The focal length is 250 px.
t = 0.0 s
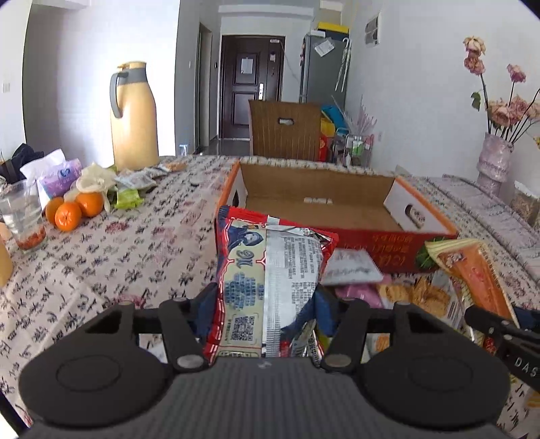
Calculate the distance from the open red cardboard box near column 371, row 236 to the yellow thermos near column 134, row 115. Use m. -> 0.621 m
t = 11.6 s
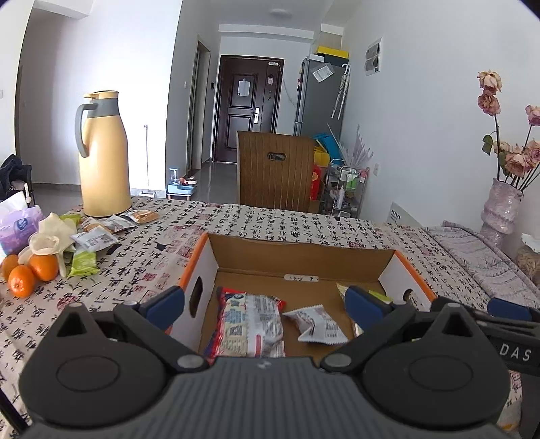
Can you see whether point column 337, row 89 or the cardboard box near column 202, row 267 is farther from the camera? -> point column 337, row 89
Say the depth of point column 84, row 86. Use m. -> 2.106 m
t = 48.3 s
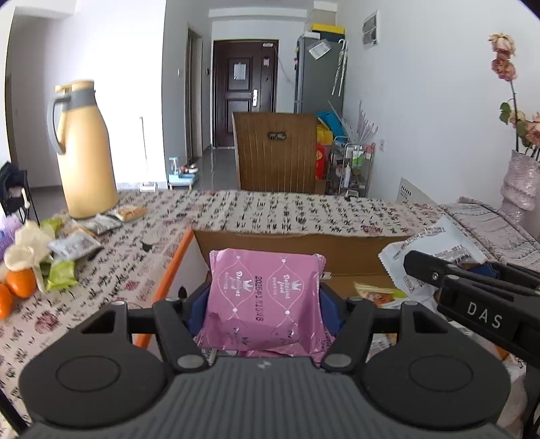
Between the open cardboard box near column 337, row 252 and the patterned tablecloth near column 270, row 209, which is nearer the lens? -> the open cardboard box
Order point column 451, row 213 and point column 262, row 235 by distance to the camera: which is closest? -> point column 262, row 235
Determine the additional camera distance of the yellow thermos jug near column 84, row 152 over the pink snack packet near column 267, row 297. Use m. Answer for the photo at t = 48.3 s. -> 0.287 m
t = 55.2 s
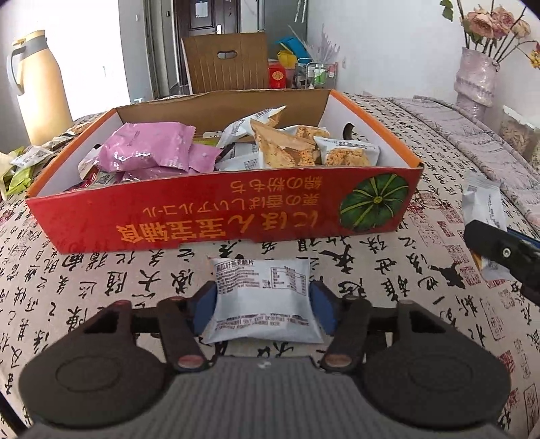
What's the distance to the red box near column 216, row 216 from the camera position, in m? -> 0.171 m
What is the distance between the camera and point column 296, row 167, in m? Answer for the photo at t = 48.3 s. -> 1.132 m
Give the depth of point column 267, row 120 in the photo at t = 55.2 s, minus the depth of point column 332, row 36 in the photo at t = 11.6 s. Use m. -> -2.535 m
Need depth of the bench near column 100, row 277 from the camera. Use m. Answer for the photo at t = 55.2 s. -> 0.170 m
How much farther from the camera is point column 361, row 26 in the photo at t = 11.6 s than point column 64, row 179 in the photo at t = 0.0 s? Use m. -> 1.588 m
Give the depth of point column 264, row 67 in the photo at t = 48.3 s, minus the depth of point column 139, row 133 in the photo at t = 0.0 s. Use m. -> 3.311 m
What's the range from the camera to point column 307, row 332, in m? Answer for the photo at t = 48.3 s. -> 0.122 m
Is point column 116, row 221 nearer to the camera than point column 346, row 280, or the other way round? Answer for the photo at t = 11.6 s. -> point column 346, row 280
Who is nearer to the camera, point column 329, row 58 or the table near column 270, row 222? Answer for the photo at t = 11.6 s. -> the table near column 270, row 222
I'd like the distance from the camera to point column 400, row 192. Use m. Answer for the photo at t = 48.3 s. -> 1.409 m
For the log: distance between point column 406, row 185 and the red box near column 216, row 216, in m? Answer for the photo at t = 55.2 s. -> 0.143 m
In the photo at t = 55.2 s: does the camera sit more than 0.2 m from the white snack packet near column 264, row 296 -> no
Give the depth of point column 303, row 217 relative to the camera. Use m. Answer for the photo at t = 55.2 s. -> 0.182 m
